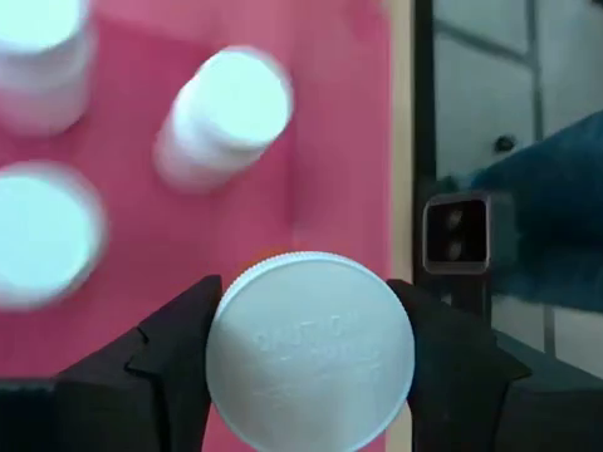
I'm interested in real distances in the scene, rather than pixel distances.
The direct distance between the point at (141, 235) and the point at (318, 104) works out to 114 millimeters.
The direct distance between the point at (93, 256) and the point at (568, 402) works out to 116 millimeters.
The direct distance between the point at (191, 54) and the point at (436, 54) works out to 185 millimeters.
